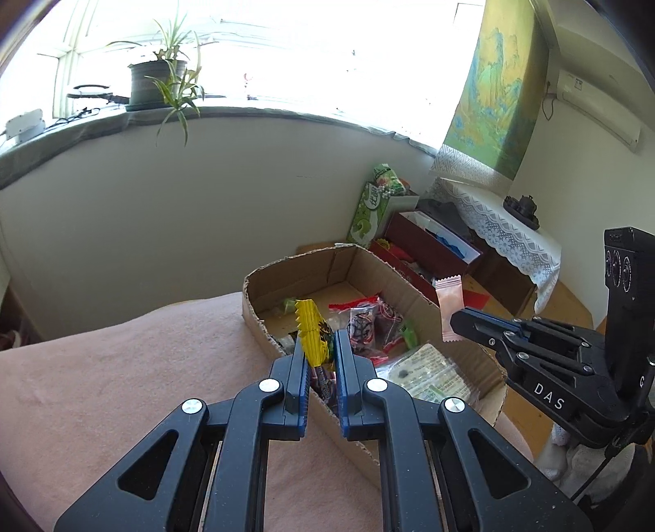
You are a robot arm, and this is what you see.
Measured from the camera, the yellow snack packet @ [312, 337] is 4.0in away.
The depth at the spot at pixel [131, 226] is 18.5in.
Relative to the camera, the spot at pixel [272, 153] sits at a depth of 23.1in.
Compared with the spot at pixel [164, 412], the spot at pixel [505, 208] is farther from the lens by 32.9in.
The spot at pixel [468, 93] appears at a camera distance of 29.1in.
The straight-line distance between the spot at pixel [466, 395] and the yellow snack packet @ [312, 337] is 8.0in.
